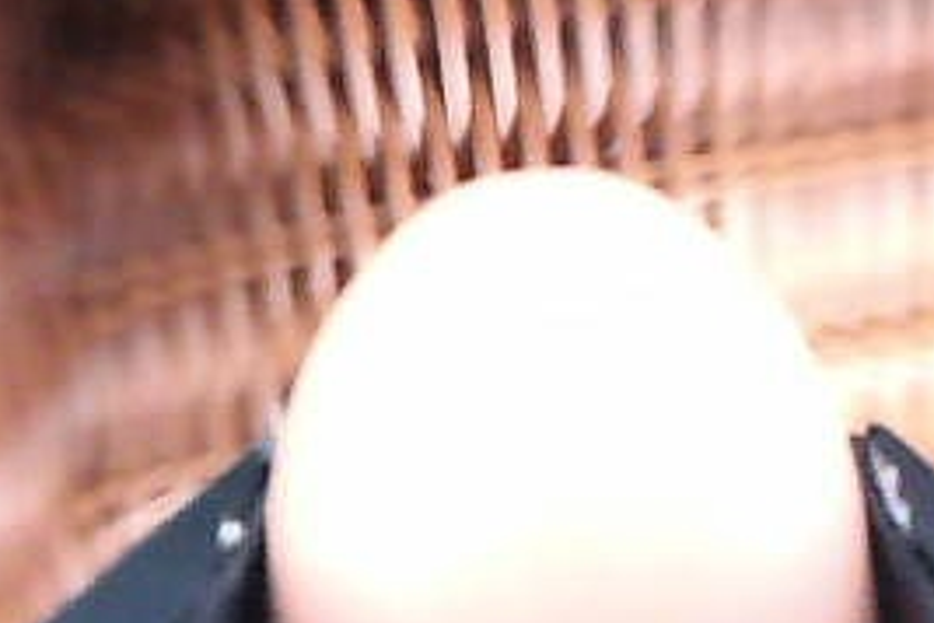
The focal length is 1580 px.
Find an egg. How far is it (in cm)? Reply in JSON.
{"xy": [578, 610], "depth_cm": 10.1}
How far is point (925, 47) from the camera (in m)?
0.182
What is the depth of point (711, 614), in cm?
10.3
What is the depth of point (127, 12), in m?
0.176
